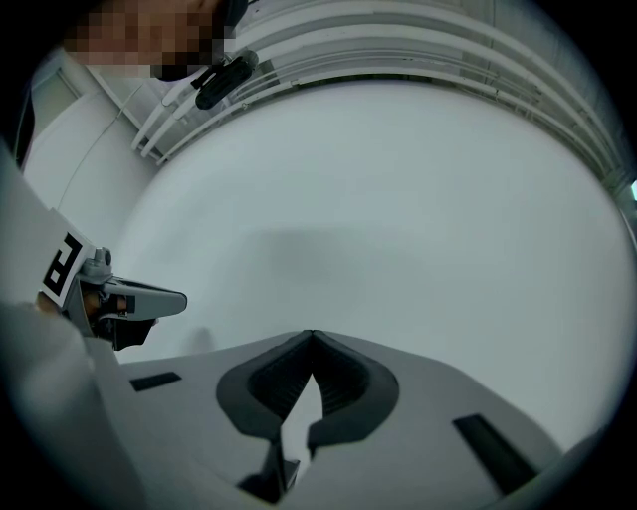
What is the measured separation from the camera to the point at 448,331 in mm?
121

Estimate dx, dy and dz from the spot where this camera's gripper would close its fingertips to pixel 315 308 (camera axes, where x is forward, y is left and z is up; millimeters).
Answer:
(58, -2, -8)

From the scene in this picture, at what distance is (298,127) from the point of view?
38.0cm

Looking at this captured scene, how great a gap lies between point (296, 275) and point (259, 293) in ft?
0.18

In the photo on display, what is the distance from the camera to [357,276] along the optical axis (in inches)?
6.60

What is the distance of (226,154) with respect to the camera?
44.3cm

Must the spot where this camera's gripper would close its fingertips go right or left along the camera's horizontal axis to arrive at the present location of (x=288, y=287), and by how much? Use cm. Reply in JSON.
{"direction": "left", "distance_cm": 3.1}

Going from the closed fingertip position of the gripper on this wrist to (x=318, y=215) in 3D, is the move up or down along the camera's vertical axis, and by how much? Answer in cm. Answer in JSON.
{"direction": "up", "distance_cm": 10.9}

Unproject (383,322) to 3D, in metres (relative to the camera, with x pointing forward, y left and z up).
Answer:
(0.142, -0.068, -0.071)

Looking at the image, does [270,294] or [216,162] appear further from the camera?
[216,162]

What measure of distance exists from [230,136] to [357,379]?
924 mm

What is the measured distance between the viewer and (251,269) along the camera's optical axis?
0.20 metres

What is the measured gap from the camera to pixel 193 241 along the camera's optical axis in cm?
27.5

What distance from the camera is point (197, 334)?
0.18 m

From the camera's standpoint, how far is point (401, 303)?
0.14m

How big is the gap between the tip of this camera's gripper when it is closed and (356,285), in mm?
78

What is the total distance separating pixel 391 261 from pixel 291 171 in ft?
0.82

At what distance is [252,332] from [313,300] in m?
0.09

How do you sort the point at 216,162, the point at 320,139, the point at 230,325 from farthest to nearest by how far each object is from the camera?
1. the point at 216,162
2. the point at 320,139
3. the point at 230,325

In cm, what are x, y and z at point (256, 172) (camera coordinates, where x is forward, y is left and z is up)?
(31.2, 14.7, 19.0)

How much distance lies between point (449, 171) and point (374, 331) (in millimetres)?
291

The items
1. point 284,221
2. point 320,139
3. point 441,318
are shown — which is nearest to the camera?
point 441,318

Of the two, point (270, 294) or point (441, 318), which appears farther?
point (270, 294)

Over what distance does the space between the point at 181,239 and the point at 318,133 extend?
440mm

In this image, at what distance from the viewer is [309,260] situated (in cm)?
18.9

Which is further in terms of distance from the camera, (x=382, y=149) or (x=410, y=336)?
(x=382, y=149)

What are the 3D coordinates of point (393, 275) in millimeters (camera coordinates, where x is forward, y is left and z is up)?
(159, -84, -24)
